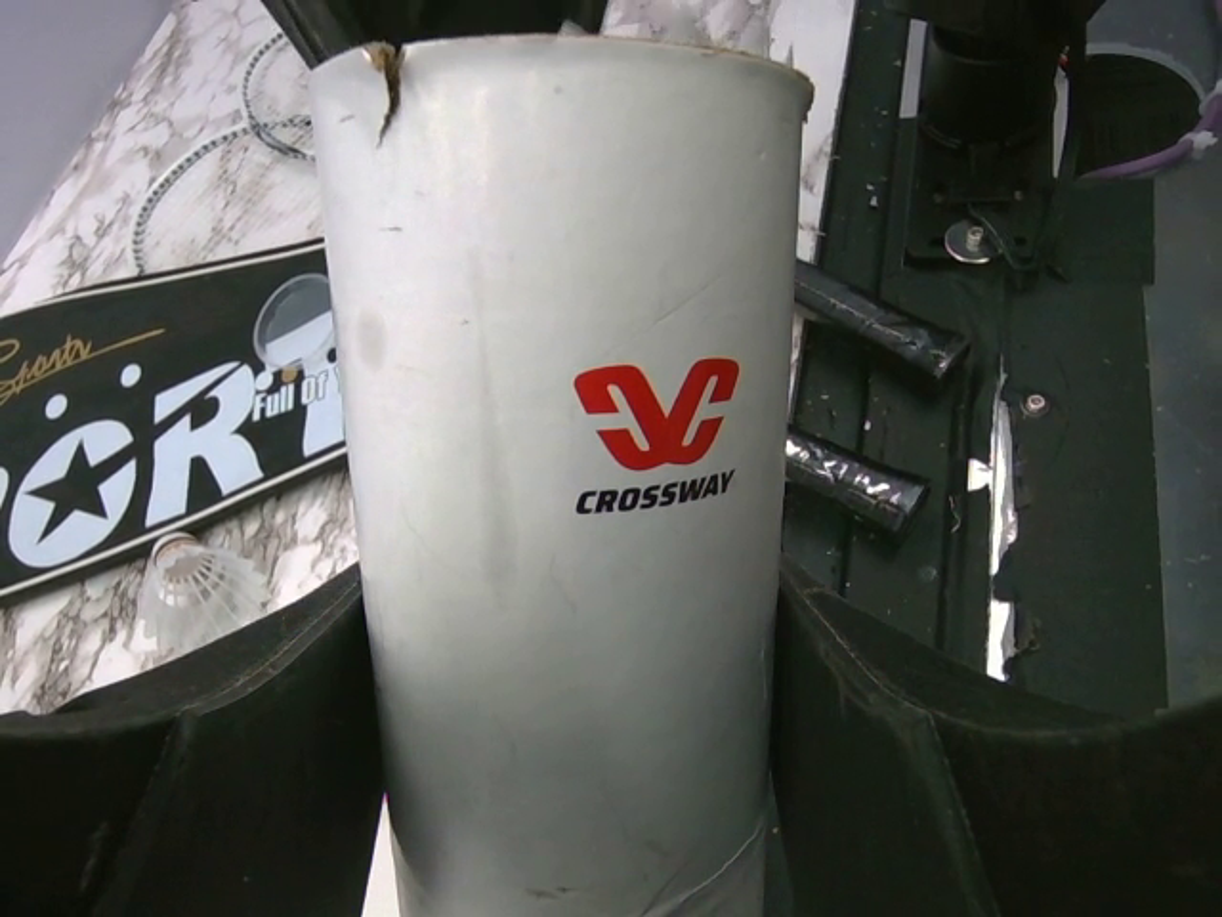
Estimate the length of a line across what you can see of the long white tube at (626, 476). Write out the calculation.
Physical size ≈ 5.5 cm
Edge pixels: (354, 476), (781, 476)
Apparent size = 781 − 354 = 427 px
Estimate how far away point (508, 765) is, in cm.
9.2
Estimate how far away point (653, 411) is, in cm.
8.2
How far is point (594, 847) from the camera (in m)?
0.096
